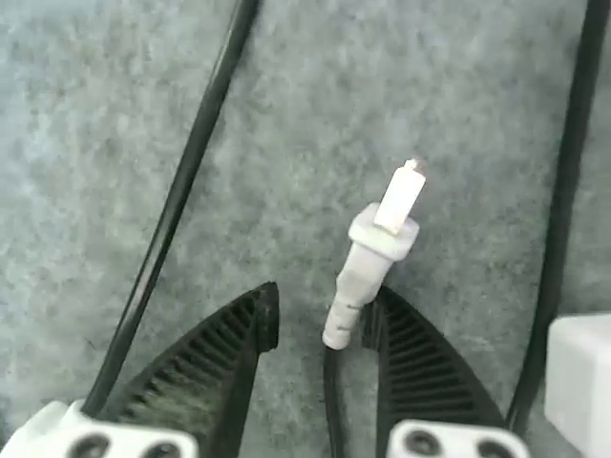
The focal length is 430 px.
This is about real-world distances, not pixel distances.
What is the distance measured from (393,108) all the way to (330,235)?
38mm

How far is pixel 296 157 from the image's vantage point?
4.62 inches

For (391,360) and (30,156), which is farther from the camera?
(30,156)

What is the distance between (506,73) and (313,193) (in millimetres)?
57

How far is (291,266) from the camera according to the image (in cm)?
12.2

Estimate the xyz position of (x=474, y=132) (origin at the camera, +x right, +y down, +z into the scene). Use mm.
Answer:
(41, -25, 111)

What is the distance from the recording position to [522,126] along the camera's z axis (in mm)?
110

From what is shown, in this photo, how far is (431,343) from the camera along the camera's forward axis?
0.098 meters

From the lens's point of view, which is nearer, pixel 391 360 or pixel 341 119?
pixel 391 360

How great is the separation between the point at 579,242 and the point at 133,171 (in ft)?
0.396

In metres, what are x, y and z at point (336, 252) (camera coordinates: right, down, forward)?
(0.006, 0.006, 0.120)

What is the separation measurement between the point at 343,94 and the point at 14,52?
0.092m

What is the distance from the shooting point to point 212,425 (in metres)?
0.086

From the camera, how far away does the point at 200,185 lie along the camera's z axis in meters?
0.120

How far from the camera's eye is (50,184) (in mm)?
123

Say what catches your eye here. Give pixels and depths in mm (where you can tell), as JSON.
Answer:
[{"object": "white block", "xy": [579, 375], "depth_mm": 101}, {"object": "black cord", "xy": [192, 172]}, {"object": "white two-prong plug", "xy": [381, 239]}]

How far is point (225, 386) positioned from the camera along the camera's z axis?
94 mm
